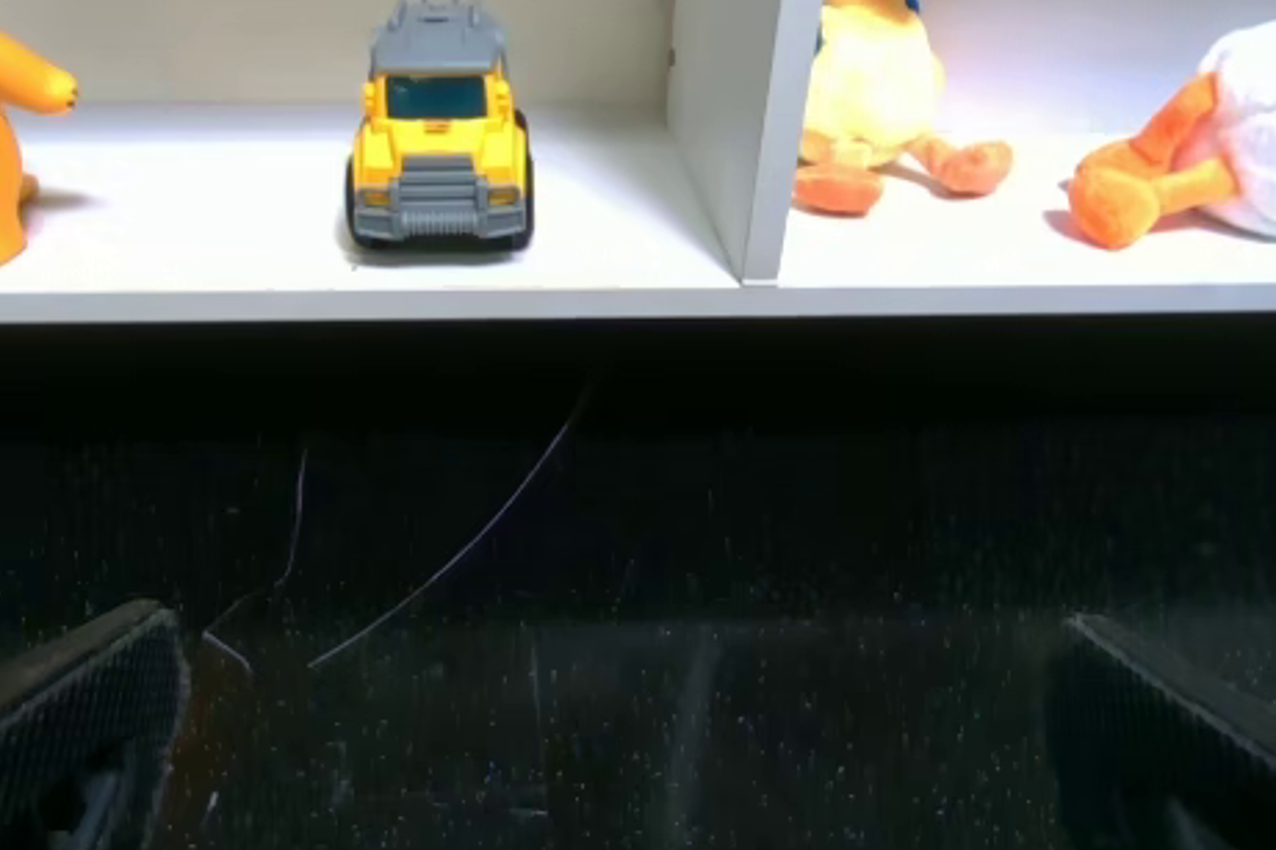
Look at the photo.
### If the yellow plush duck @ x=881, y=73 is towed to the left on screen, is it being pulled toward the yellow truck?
Yes.

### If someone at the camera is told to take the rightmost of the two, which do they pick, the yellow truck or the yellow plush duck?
The yellow plush duck.

